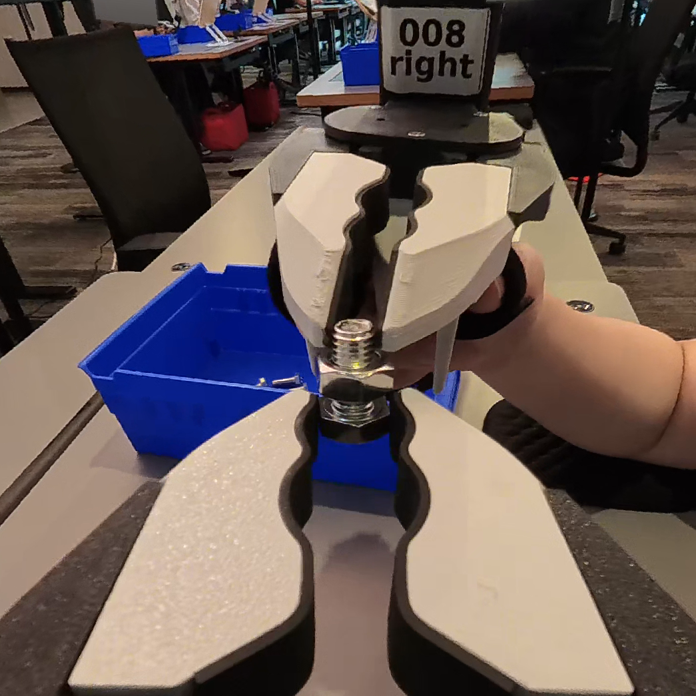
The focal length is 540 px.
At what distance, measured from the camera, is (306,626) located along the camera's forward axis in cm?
6.8

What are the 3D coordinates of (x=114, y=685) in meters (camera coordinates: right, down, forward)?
(-0.027, 0.040, 0.058)

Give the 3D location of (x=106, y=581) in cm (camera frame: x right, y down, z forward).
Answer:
(-3.4, 3.3, 7.2)

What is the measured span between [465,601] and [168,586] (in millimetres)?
41

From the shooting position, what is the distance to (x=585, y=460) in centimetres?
42.3

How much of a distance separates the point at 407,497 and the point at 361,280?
7.6 centimetres

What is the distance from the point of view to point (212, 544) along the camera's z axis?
3.09 inches

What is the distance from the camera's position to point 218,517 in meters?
0.084

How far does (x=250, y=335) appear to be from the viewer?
2.050 ft

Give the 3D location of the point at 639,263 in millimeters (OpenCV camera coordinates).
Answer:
(1307, -352, 2464)

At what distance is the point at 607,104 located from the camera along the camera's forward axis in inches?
76.65

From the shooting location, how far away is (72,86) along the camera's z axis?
1324mm

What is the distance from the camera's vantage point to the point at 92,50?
1411mm

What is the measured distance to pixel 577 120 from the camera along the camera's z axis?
78.76 inches
